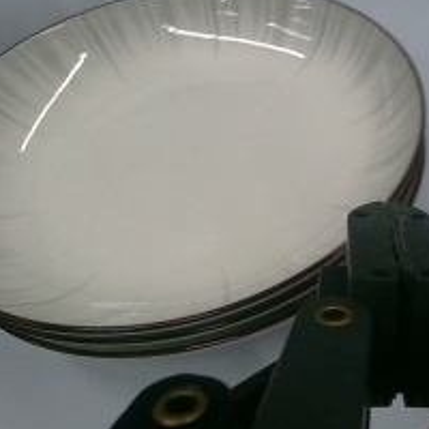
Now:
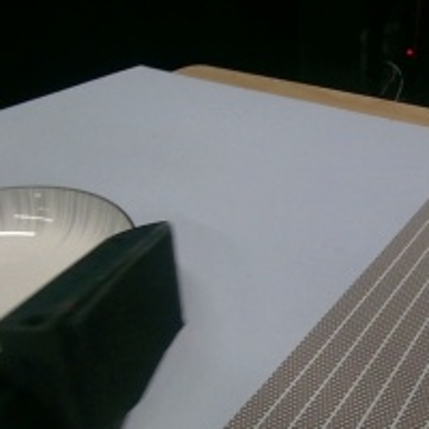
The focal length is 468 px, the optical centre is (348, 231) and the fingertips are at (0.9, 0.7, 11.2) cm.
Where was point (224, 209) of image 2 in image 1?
out of view
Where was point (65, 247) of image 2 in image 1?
[312, 75]
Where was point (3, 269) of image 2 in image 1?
[243, 88]
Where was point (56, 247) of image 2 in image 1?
[306, 74]
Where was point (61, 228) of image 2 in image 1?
[314, 50]
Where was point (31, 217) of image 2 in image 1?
[285, 30]
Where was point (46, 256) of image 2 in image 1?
[291, 82]
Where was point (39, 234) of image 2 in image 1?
[295, 54]
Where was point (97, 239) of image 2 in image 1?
[348, 72]
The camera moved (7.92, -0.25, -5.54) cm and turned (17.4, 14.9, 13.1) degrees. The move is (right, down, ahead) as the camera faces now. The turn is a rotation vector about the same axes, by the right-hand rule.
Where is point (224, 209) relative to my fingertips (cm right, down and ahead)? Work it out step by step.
In image 1: out of view, so can't triangulate
Depth: about 34.5 cm
Right of the camera = (x - centre x) * depth / focal length = (224 - 348) * 34.5 / 468 = -9.1 cm
Down from the camera = (y - centre y) * depth / focal length = (209 - 231) * 34.5 / 468 = -1.6 cm
Offset = (right, down, depth) - fingertips = (-9.1, -1.6, 34.5) - (0.9, 0.7, 11.2) = (-10.0, -2.3, 23.3) cm
Between the fingers? no
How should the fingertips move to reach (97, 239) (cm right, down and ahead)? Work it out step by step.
In image 1: (348, 72)
Lens distortion: small
Without the rotation = (348, 72) rotated by (-17.4, -14.9, -13.1) degrees = (207, 234)
Disparity in x = 207 - 97 = 110 px
Pixels from centre = 207 - 348 = -141 px
Depth = (focal length * move right - pixels from centre * move ahead) / disparity = (468 * 7.92 - (-141) * (-5.54)) / 110 = (3706.56 - 781.14) / 110 = 2925.42 / 110 = 26.6 cm
Right of the camera = (x - centre x) * depth / focal length = (97 - 348) * 26.6 / 468 = -14.3 cm
Down from the camera = (y - centre y) * depth / focal length = (239 - 231) * 26.6 / 468 = 0.5 cm
Offset = (right, down, depth) - fingertips = (-14.3, 0.5, 26.6) - (0.9, 0.7, 11.2) = (-15.2, -0.2, 15.4) cm
Between the fingers? no
